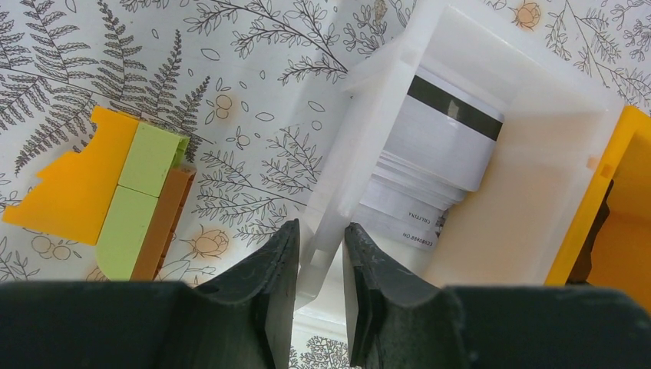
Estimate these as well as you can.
For the yellow bin at (620, 270) to come late in a sideways sweep across the picture, which side should the sweep start on, right or left? Left
For someone being photographed and looking back at this camera, is the white bin at (505, 228) on their right or left? Left
Which side edge of the image, right or left, would the white bin at (505, 228) reach if pushed sideways along the longest route out? Left
